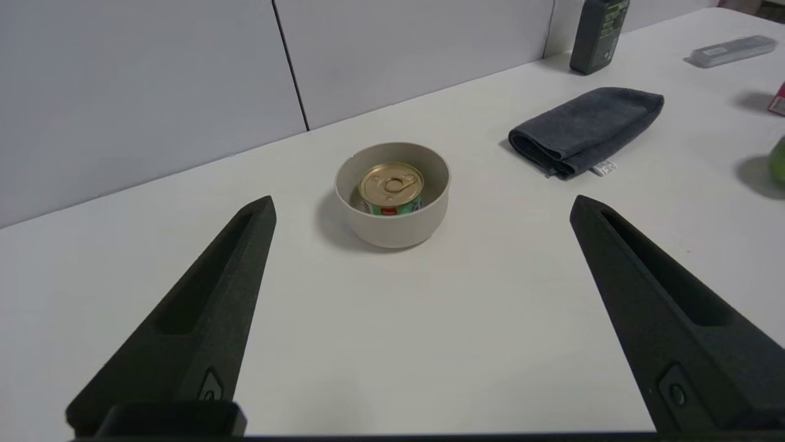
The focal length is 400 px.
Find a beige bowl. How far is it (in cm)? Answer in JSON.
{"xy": [399, 231], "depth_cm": 37.5}
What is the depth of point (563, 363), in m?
0.311
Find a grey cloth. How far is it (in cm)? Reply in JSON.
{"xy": [573, 135], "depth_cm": 46.8}
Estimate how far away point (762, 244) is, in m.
0.367
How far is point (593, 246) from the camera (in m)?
0.107
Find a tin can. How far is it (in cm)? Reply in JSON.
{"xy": [390, 183], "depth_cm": 42.8}
